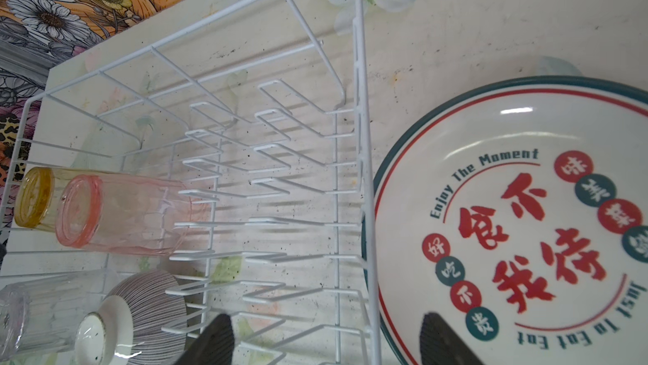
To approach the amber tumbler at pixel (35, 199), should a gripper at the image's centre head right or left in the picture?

left

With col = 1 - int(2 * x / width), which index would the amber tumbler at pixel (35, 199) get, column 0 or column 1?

column 1

